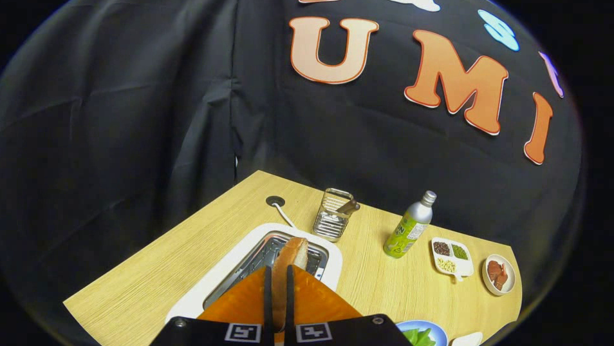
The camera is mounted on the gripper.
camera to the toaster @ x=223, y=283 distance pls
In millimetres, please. approximately 160 mm
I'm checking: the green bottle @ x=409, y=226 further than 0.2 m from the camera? yes
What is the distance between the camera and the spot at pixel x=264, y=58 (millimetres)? approximately 745 mm
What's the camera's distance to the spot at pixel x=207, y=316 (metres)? approximately 0.066 m
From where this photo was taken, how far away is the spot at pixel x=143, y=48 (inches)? approximately 14.0 in
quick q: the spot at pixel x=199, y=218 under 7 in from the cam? no
